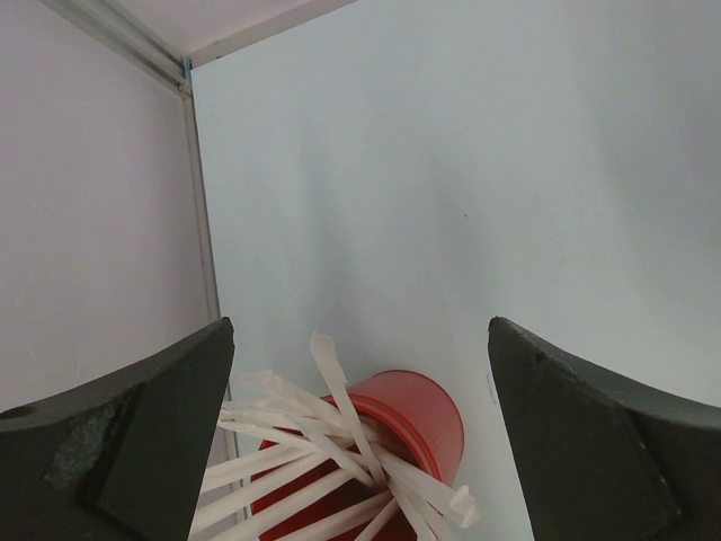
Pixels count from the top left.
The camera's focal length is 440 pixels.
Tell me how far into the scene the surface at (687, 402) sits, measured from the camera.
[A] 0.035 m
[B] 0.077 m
[B] 0.077 m
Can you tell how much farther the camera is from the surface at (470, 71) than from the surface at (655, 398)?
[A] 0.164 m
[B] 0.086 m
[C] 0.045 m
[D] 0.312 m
[D] 0.312 m
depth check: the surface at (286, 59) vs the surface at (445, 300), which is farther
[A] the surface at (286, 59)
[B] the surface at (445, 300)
[A] the surface at (286, 59)
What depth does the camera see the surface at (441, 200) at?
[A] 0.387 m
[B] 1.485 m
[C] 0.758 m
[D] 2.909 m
[A] 0.387 m
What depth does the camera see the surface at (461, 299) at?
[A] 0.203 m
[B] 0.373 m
[B] 0.373 m
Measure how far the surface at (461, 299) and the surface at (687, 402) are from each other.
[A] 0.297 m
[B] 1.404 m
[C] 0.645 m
[A] 0.297 m
